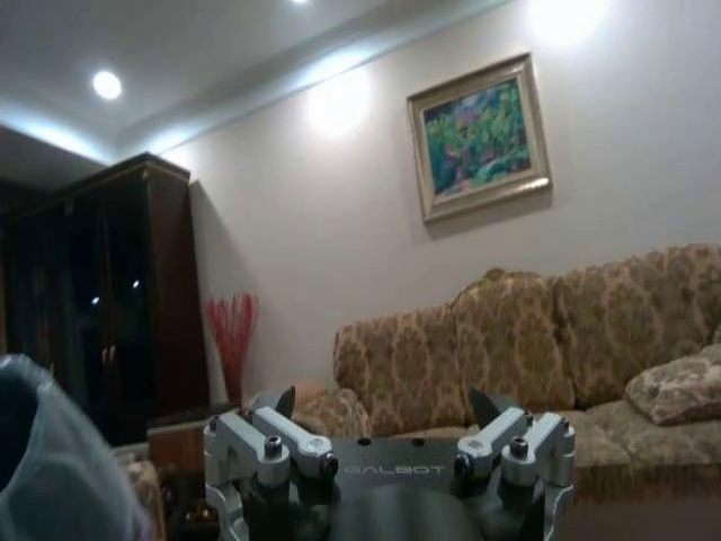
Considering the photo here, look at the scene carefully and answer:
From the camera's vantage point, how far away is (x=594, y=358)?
1.786 metres

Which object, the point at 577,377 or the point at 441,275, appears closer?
the point at 577,377

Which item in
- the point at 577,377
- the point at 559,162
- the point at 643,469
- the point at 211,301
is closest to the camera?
the point at 643,469

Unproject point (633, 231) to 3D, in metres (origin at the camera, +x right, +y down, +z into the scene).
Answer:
(1.557, -0.203, 2.090)

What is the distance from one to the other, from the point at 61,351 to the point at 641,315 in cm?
375.8

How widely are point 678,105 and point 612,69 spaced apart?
37.7cm

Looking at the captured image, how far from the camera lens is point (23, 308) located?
2.882 meters

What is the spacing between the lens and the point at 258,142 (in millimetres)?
2819

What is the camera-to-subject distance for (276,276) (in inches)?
107.04

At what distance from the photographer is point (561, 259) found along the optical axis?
2.190m

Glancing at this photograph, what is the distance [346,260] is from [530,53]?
1.519 m

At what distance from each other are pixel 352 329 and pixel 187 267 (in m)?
1.433

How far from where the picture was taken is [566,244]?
2188 millimetres

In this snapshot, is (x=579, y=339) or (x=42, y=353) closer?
(x=579, y=339)

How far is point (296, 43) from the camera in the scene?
8.842 ft

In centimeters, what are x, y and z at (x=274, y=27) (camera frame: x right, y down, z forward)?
(-61.6, -130.7, 253.4)

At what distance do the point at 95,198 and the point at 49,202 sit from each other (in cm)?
47.5

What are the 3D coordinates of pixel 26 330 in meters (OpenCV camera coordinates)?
(-2.642, 0.306, 2.863)

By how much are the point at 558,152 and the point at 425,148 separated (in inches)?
31.83

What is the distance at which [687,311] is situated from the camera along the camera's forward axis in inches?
66.76

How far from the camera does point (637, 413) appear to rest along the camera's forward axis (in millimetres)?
1494

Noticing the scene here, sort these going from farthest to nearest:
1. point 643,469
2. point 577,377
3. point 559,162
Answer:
1. point 559,162
2. point 577,377
3. point 643,469
